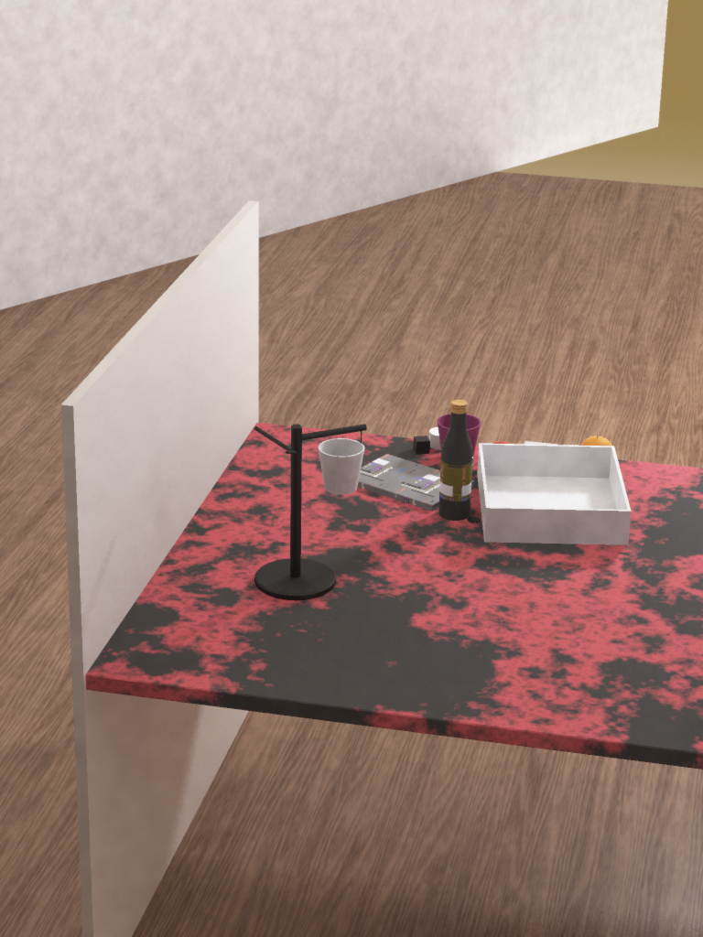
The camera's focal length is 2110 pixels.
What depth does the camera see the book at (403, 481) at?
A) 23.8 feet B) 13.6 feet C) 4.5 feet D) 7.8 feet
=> B
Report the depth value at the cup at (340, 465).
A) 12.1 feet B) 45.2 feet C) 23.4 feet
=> A
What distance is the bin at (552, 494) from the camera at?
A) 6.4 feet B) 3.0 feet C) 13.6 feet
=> C
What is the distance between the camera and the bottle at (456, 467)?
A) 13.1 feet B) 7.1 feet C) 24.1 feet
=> A
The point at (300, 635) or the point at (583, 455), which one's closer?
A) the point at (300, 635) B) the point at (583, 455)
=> A
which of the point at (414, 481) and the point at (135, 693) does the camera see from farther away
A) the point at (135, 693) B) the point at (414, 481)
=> B
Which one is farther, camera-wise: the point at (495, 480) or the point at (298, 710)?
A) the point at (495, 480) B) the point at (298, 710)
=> A
